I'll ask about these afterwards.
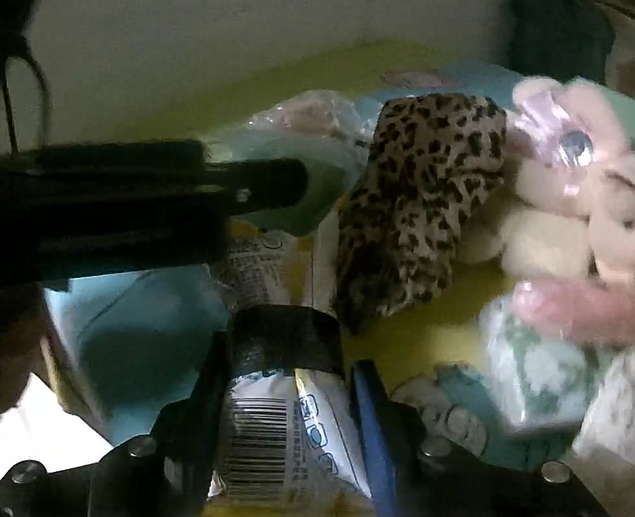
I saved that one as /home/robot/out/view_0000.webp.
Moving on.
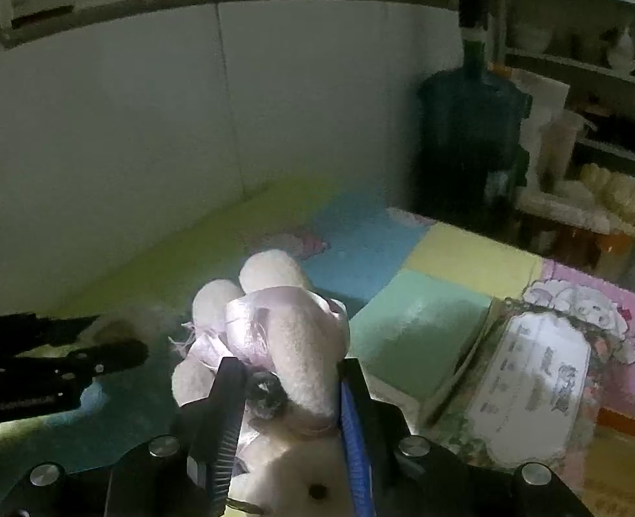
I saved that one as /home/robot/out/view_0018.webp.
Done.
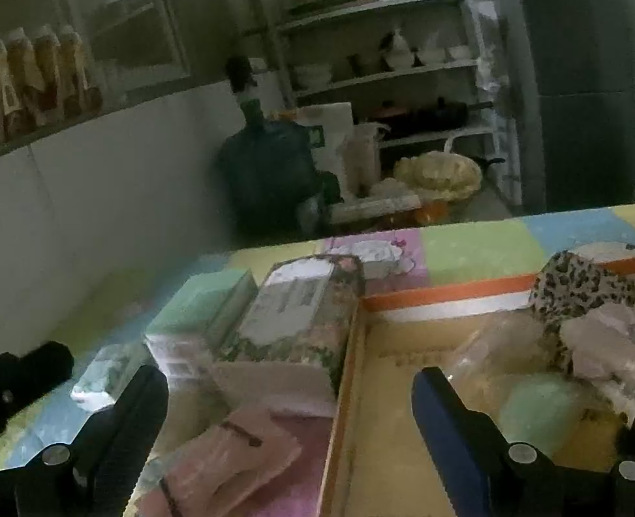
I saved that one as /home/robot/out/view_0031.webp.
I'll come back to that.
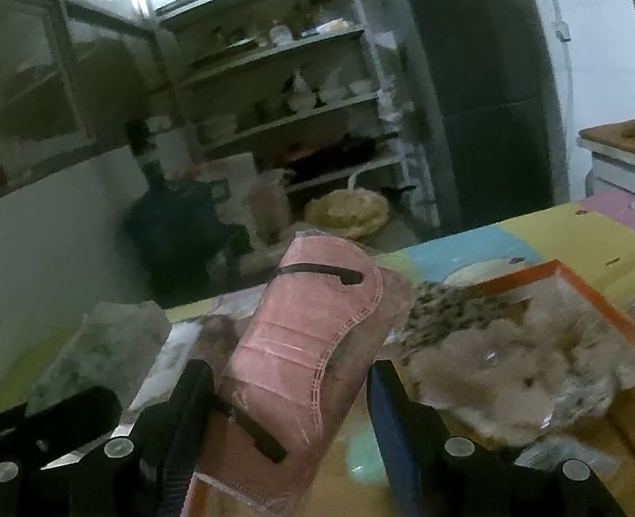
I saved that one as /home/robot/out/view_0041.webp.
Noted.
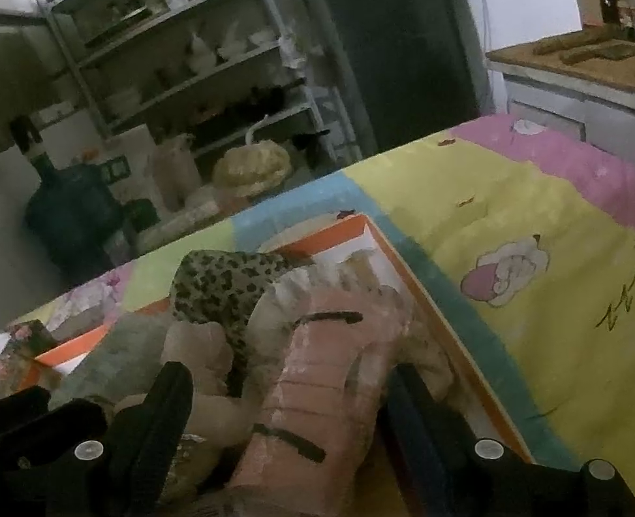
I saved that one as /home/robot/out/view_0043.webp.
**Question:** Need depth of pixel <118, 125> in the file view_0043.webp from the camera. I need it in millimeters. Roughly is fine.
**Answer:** 1751

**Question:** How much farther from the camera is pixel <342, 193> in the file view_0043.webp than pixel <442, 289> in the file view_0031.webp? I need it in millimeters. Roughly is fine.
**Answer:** 86

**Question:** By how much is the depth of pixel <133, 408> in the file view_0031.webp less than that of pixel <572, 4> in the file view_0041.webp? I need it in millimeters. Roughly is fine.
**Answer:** 1207

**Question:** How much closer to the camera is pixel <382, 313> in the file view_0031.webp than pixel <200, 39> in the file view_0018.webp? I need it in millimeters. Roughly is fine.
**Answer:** 79

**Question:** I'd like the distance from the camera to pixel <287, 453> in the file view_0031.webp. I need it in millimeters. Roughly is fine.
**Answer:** 205

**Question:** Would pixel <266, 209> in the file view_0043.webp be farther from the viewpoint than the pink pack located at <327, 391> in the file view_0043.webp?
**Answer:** Yes

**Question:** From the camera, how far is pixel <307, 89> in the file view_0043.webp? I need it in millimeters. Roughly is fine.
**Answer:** 1905

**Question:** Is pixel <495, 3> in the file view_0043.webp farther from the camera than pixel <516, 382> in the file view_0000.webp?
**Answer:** Yes

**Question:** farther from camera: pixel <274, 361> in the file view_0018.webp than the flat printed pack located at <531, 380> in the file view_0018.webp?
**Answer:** No

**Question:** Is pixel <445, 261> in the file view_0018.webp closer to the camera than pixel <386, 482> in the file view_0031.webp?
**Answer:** No

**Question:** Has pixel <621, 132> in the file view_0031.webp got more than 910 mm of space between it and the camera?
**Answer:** Yes

